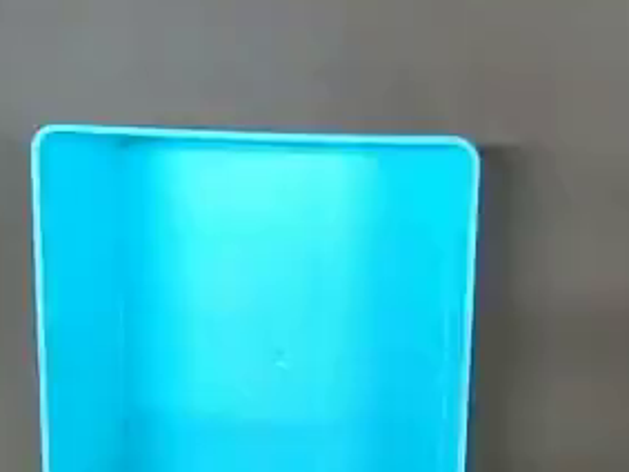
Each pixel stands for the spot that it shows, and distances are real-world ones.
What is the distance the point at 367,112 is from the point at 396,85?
25 mm

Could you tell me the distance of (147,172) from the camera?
583 mm

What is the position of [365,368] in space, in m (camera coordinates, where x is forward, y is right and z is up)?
(0.581, 0.035, -0.089)

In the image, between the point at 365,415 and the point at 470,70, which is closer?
the point at 470,70

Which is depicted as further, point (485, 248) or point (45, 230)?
point (485, 248)

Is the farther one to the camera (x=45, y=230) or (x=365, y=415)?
(x=365, y=415)

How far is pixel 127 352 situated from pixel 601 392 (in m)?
0.321

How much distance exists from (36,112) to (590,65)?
1.183 feet

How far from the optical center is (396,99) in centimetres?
55.6

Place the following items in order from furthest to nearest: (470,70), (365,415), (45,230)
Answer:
(365,415)
(470,70)
(45,230)

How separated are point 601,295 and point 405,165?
155 mm

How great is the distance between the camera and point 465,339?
0.469 m

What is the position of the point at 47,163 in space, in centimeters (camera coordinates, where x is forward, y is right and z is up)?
(49.2, -14.4, 3.9)

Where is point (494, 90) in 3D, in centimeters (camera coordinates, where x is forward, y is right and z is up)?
(54.6, 11.6, 9.3)

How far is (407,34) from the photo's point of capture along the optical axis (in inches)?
21.64

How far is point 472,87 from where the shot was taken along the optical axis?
1.799 feet

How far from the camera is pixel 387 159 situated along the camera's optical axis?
0.560m

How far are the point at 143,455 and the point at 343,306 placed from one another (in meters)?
0.175

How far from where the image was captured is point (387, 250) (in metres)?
0.568

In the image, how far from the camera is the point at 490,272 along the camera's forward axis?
56.2 cm

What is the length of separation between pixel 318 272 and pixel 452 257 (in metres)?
0.089

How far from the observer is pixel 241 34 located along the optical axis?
1.852ft

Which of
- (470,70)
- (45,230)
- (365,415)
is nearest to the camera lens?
(45,230)
